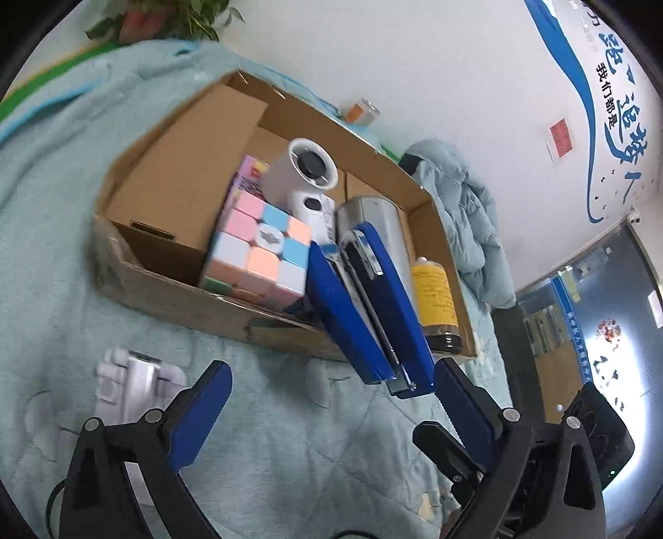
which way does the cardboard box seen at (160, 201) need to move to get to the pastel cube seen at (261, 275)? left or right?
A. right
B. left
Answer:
A
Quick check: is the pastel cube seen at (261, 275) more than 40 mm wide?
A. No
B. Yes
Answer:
A
